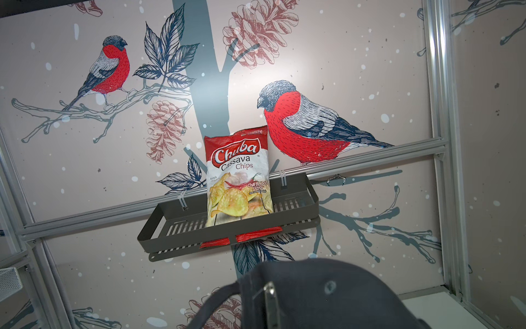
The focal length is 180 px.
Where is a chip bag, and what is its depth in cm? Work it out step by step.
Location: (238, 186)
Edge pixels: (233, 133), (239, 219)
Size in the image = √((239 - 233)² + (219 - 133)²) = 86 px
True size ≈ 22.5 cm
Distance from the camera = focal length × true size / size in the image = 180 × 22.5 / 86 = 47.1 cm
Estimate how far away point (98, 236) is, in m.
0.559
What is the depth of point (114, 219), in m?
0.501
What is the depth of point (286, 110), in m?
0.537
